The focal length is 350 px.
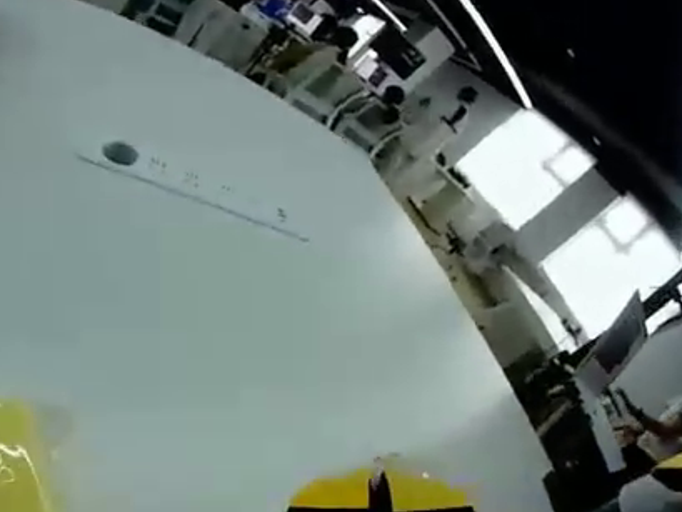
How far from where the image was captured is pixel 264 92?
0.837 m

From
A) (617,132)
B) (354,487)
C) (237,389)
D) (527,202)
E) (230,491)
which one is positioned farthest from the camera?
(527,202)

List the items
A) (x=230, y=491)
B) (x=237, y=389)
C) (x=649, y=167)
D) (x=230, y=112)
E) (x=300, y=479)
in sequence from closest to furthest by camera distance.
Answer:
1. (x=230, y=491)
2. (x=300, y=479)
3. (x=237, y=389)
4. (x=230, y=112)
5. (x=649, y=167)

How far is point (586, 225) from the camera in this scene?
394.8cm

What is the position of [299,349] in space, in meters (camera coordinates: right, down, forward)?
(-0.037, 0.080, 0.297)

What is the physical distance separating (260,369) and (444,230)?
182.54 inches

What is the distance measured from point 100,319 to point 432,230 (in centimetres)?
471.9

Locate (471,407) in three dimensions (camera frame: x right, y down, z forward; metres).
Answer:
(0.180, 0.210, 0.436)

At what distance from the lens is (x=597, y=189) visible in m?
3.931

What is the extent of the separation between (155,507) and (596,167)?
5.546 meters

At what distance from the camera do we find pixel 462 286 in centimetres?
387.2

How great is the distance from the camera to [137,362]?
184 millimetres

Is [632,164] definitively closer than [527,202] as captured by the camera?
Yes

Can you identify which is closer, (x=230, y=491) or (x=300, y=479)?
(x=230, y=491)

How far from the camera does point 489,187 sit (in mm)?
4932

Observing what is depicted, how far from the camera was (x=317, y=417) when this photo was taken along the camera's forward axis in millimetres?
253

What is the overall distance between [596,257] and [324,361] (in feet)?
15.846

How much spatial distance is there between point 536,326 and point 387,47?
9.563ft

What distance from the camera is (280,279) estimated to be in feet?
1.150

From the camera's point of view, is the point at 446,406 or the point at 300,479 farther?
the point at 446,406

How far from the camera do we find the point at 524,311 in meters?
1.847

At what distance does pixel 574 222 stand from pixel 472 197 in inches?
60.07

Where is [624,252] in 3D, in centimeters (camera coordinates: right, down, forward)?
(367.1, -18.8, 353.9)
